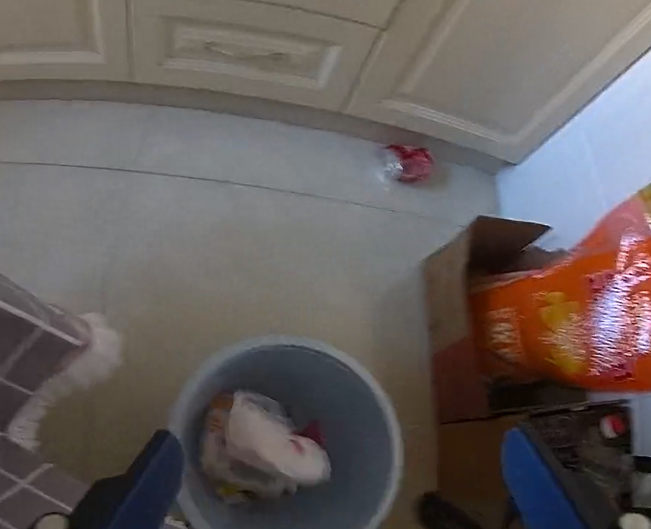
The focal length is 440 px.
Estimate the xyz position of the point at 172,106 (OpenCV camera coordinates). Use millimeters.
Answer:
(-309, -327, 827)

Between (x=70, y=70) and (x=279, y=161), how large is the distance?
1.523 ft

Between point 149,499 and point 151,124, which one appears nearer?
point 149,499

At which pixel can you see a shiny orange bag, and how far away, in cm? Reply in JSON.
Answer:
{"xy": [582, 313], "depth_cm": 55.8}

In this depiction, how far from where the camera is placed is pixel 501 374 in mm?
671

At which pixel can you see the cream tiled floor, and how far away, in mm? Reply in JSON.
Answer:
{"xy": [207, 235], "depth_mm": 758}

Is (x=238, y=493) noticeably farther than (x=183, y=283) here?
No

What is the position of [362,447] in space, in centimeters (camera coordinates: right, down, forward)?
(4.5, 22.4, 51.0)

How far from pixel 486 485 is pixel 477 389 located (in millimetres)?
147

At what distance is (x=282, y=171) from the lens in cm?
84.8

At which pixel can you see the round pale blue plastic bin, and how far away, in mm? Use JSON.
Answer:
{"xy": [381, 409], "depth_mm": 457}

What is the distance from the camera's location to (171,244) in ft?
2.404

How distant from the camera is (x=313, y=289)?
2.542 feet

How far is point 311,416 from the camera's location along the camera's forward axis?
0.626 m

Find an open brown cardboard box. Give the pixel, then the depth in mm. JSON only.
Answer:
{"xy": [453, 292], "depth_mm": 678}

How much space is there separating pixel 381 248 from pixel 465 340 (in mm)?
280

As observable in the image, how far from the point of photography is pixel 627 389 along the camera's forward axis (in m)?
0.520

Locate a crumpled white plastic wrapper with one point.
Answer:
(268, 440)

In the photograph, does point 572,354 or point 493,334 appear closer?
point 572,354

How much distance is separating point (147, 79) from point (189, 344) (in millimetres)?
495

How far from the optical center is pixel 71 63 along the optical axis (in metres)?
0.673

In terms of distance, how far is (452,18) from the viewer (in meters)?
0.593
